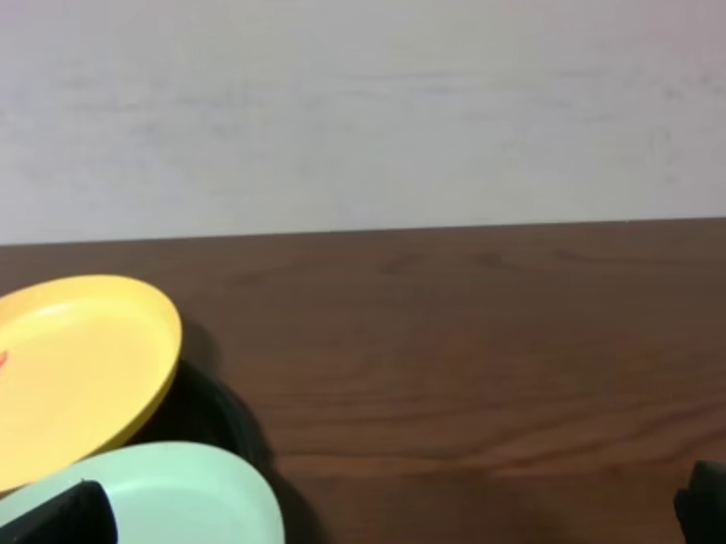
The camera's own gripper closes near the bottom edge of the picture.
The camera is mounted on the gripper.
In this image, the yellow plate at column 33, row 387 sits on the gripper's left.
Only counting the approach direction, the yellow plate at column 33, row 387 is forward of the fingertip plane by 24.7 cm.
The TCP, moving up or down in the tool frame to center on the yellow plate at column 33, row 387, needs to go 13.2 cm down.
